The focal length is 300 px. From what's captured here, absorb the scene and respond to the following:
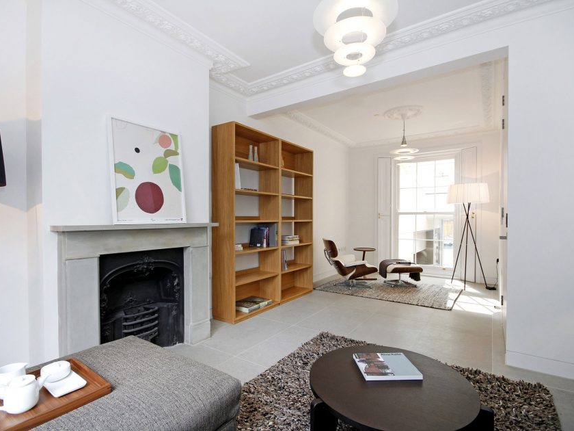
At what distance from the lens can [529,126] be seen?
94.7 inches

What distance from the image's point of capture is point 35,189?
82.4 inches

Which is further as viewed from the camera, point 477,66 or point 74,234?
point 477,66

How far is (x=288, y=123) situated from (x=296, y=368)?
12.7ft

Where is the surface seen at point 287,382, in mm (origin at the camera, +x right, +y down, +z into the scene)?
(3, 1172, 2133)

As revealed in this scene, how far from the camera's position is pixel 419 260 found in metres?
6.57

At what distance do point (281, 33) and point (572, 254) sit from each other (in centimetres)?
303

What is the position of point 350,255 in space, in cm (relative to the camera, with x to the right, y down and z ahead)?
(117, 73, 557)

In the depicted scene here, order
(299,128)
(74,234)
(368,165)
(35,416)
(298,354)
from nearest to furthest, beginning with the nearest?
1. (35,416)
2. (74,234)
3. (298,354)
4. (299,128)
5. (368,165)

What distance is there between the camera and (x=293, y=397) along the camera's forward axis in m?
1.94

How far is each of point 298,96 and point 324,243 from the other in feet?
7.90

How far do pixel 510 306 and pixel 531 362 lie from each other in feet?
1.39

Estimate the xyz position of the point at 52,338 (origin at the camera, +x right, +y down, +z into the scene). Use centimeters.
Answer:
(-159, 83, 205)

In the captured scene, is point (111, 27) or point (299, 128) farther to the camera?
point (299, 128)

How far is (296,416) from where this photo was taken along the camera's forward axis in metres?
1.75

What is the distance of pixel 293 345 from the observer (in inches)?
111

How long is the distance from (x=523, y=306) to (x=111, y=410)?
2838 millimetres

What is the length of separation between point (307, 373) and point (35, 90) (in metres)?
2.78

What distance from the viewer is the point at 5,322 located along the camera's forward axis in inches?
81.8

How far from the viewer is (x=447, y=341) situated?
295 centimetres

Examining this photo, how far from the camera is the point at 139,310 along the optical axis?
2649 mm

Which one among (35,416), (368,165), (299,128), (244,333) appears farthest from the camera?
(368,165)

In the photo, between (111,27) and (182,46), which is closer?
(111,27)
